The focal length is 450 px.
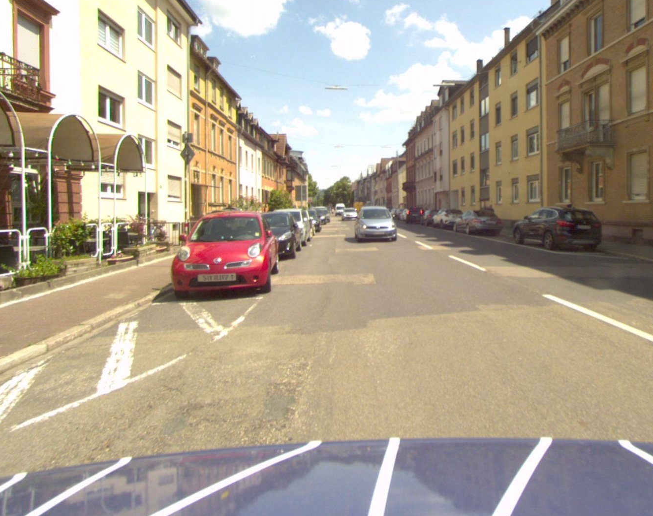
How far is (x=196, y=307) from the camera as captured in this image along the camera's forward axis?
27.1ft

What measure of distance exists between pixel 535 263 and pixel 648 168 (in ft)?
25.1

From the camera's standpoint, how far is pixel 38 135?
9.99m

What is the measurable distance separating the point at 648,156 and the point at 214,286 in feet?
52.2

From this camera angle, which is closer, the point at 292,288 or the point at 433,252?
the point at 292,288

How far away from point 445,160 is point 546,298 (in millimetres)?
38791

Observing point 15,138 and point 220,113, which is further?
point 220,113

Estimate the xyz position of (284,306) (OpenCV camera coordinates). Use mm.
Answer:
(-629, 798, 7921)

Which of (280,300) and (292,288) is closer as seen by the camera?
(280,300)

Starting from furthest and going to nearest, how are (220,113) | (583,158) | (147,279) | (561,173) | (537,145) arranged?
(220,113) > (537,145) > (561,173) > (583,158) > (147,279)

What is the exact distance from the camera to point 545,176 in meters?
22.8

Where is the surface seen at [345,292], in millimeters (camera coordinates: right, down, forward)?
(462, 640, 8916)

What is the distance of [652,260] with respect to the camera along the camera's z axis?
1235 centimetres

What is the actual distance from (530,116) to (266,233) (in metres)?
21.1

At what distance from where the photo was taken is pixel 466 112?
36841 mm

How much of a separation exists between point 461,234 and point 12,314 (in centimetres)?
2090

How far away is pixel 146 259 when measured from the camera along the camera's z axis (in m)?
13.5

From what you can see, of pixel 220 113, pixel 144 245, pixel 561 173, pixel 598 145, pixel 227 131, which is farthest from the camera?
pixel 227 131

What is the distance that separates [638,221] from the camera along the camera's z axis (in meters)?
15.3

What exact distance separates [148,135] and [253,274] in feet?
52.0

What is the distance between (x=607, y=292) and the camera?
7.51 m

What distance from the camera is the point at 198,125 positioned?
2757 centimetres

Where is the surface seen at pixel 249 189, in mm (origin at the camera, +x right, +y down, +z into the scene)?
(-6500, -6282, 41333)
